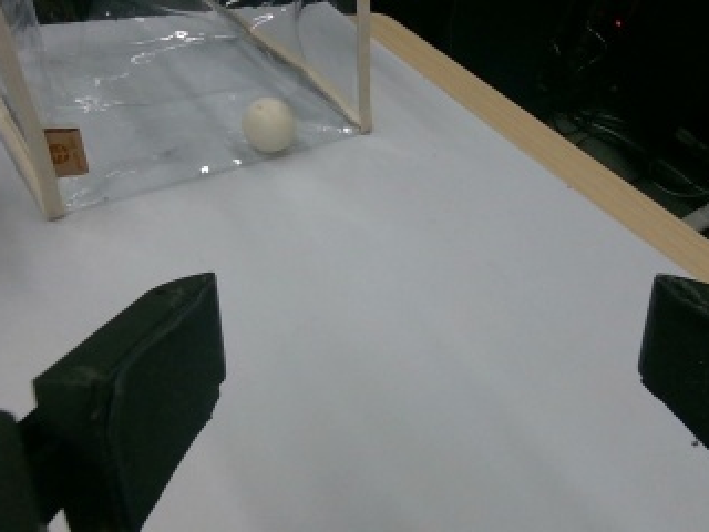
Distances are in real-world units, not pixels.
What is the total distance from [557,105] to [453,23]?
1.634 ft

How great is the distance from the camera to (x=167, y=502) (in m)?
0.212

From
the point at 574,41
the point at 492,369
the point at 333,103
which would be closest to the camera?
the point at 492,369

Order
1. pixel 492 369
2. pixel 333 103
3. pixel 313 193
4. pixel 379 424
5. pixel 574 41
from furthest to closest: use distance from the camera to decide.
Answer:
pixel 574 41, pixel 333 103, pixel 313 193, pixel 492 369, pixel 379 424

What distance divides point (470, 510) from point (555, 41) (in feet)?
5.209

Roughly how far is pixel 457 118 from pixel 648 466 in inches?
13.11

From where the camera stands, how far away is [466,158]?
0.413 meters

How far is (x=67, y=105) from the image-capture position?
397 millimetres

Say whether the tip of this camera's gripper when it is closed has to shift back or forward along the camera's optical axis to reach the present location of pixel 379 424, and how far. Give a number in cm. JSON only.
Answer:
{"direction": "forward", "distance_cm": 13.3}

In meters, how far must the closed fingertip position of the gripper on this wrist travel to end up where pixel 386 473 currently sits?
0.149

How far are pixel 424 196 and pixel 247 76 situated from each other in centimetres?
21.8

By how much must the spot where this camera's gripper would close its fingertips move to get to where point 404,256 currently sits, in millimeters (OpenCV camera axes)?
(17, -13, 215)

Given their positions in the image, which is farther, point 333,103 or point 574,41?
point 574,41

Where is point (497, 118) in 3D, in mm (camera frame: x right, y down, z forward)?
(153, -158, 505)

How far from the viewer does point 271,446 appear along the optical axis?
232mm

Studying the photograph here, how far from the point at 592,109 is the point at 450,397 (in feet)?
6.204

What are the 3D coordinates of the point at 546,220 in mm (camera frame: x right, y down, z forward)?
(151, -36, 368)

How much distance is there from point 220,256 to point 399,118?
0.739 ft

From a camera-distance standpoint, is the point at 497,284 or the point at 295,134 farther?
the point at 295,134

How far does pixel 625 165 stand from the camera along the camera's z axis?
5.166 feet

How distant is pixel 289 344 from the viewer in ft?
0.886

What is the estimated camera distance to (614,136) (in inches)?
65.97

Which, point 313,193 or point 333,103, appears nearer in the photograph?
point 313,193

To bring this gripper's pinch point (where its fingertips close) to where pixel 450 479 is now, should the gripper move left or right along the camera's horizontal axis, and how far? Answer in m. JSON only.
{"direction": "right", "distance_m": 0.029}

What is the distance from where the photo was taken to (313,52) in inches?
20.00

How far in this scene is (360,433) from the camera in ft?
0.788

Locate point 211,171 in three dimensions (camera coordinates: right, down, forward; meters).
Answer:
(-0.104, -0.069, 0.362)
